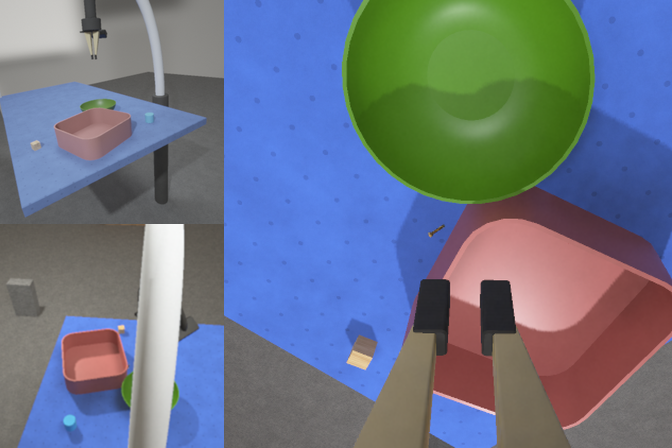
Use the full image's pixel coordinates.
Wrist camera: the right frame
(1) From the camera's point of view, how much farther is the bin at (554, 300) than the bowl at (468, 77), in inches? Digits only.
Solution: 4.3
(2) From the camera's point of view, how much farther is the cube at (362, 352) than pixel (271, 83), in inches? Digits only.
Solution: 4.9
(3) From the camera's point of view, how much farther is pixel (630, 379) than pixel (572, 171), in inches? Digits only.
Solution: 46.9
(4) From the camera's point of view, how much farther is pixel (381, 366) than pixel (476, 396), in inches? Digits only.
Solution: 3.1
(5) Tell me the distance between the bowl at (468, 77) and pixel (362, 318). Answer in inches. Digits only.
Solution: 11.4
